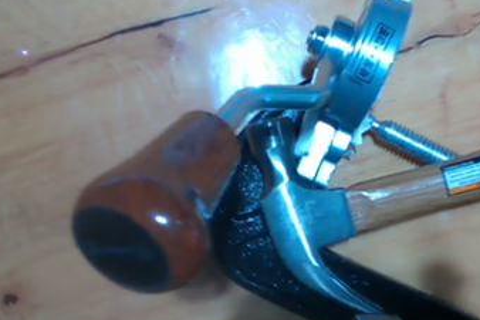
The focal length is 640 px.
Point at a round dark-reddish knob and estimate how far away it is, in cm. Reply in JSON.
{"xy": [144, 208], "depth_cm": 18.5}
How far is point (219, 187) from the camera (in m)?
0.221
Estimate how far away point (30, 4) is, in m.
0.412
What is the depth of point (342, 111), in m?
0.352
